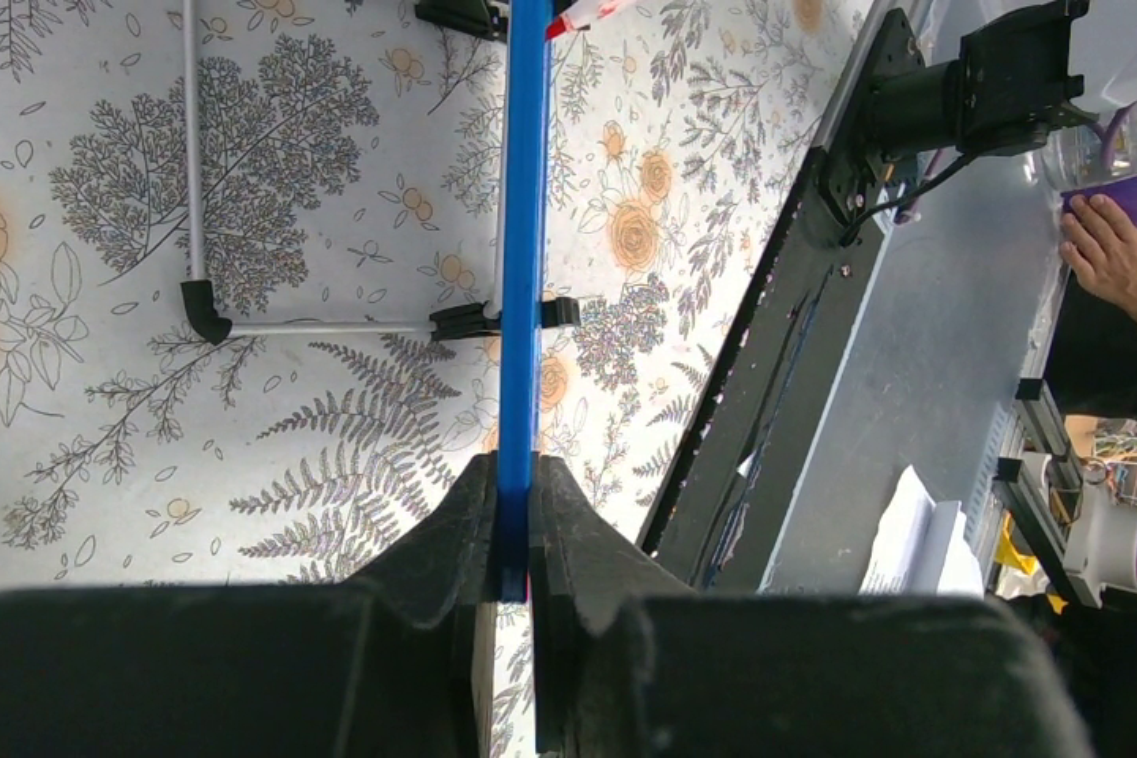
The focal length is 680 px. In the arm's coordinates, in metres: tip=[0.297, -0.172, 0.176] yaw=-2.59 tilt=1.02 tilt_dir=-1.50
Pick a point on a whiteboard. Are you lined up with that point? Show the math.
Whiteboard: pixel (525, 237)
Where the gripper would land if lowered vertically: (283, 425)
Offset right in the image: about -0.021 m (measured in the arm's xy plane; from this camera angle, the point appears right of the landing spot)
Offset up in the image: about 0.044 m
Image right, in the arm's axes = (cos(yaw), sin(yaw)) = (cos(-2.59), sin(-2.59)) = (-0.852, -0.524)
Image up, in the arm's axes = (-sin(yaw), cos(yaw)) = (0.524, -0.852)
Move = offset right * image right + offset up * image up = -0.021 * (-0.852, -0.524) + 0.044 * (0.524, -0.852) = (0.041, -0.026) m
Goal = tip + move = (0.297, -0.172) + (0.041, -0.026) = (0.338, -0.198) m
Distance to move = sqrt(0.041^2 + (-0.026)^2) = 0.049 m
Lined up (within 0.02 m)? 0.049 >= 0.02, so no
